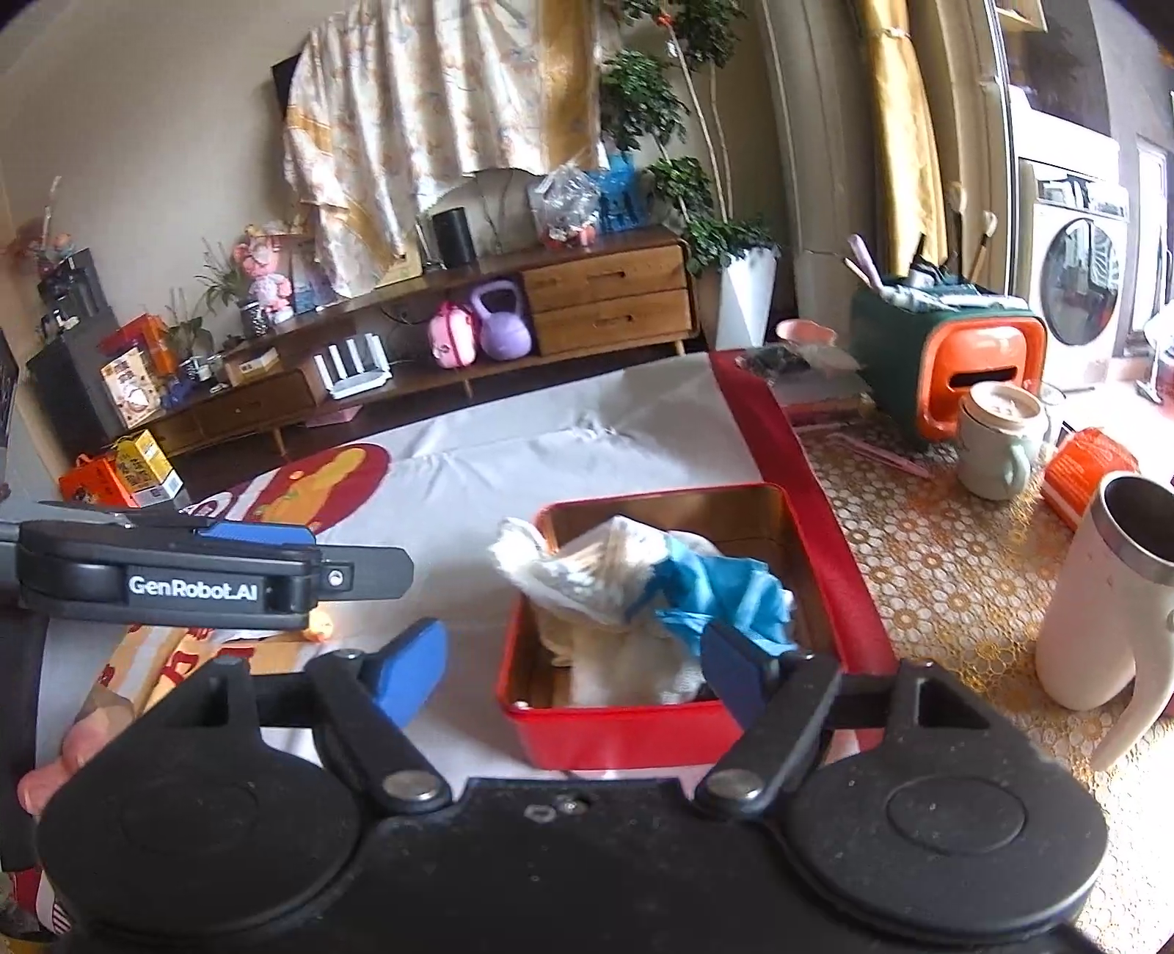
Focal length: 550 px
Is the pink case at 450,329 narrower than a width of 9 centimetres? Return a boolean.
false

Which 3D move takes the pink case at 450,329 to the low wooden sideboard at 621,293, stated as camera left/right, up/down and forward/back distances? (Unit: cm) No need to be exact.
54 right; 9 up; 7 back

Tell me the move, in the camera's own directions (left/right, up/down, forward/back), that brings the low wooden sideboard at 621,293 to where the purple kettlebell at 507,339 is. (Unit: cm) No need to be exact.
35 left; 12 down; 8 forward

